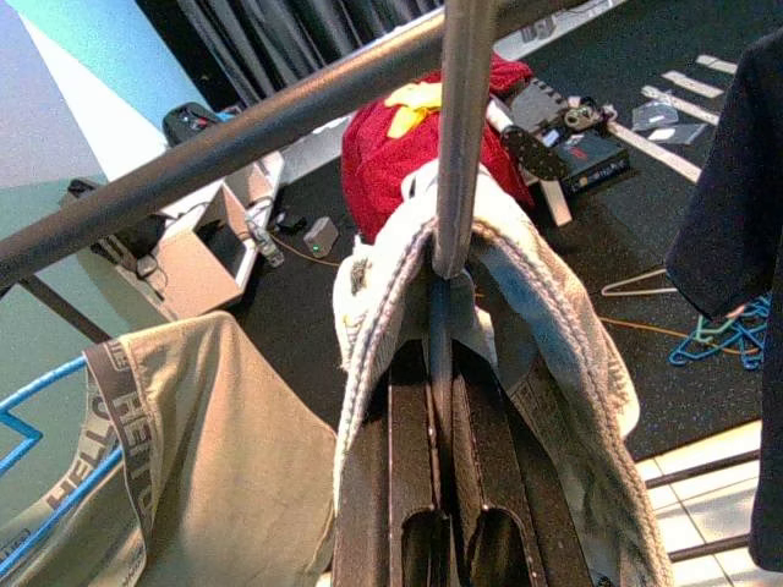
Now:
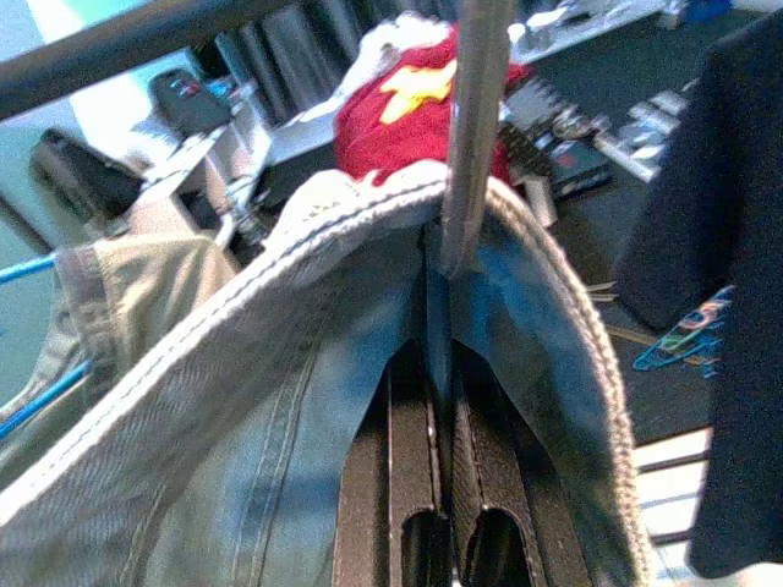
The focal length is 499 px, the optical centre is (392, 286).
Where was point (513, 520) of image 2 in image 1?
on the gripper
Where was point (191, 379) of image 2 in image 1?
on the gripper
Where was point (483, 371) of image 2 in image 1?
on the gripper
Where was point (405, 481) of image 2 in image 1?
on the gripper
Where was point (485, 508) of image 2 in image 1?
on the gripper
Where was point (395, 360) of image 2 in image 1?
on the gripper
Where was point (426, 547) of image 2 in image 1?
on the gripper
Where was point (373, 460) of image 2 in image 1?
on the gripper
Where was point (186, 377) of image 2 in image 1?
on the gripper
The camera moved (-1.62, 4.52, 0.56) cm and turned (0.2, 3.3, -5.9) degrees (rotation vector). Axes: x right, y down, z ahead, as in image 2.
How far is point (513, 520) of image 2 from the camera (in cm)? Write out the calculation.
Same point in image 1: it moves with the camera, so can't triangulate
Depth by eye ≈ 6.3 cm
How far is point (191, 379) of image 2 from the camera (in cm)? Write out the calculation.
Same point in image 1: it moves with the camera, so can't triangulate
Depth by eye ≈ 7.7 cm
